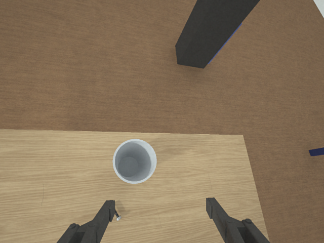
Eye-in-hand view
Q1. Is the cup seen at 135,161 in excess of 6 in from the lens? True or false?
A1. True.

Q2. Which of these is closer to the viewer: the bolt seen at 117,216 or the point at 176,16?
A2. bolt seen at 117,216

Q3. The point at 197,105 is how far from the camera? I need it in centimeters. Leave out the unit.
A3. 164.1

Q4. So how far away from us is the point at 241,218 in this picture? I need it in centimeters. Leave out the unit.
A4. 37.3

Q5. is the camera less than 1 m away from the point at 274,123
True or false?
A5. False.

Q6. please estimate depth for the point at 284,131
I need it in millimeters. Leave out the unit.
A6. 1894

